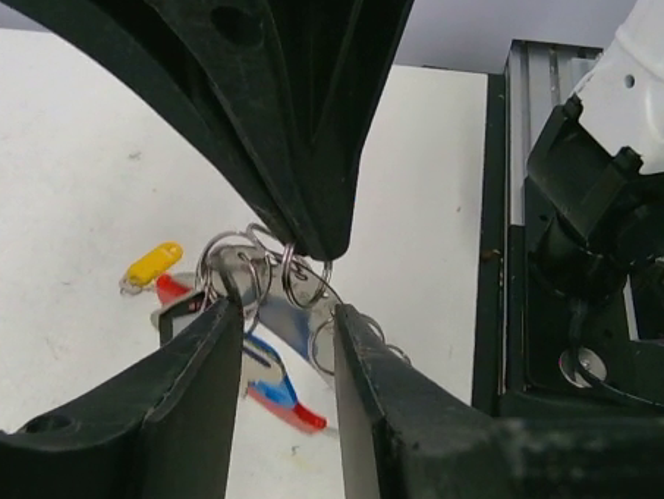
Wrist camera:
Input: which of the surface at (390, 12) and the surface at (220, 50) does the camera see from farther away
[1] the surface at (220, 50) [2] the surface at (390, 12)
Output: 2
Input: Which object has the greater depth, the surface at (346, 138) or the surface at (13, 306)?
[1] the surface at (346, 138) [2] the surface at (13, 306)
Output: 2
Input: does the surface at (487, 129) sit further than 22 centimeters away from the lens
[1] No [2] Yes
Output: 2
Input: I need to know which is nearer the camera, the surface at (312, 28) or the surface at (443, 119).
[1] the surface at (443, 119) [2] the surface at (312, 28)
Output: 2
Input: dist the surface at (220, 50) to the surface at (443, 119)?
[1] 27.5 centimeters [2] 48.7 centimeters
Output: 2
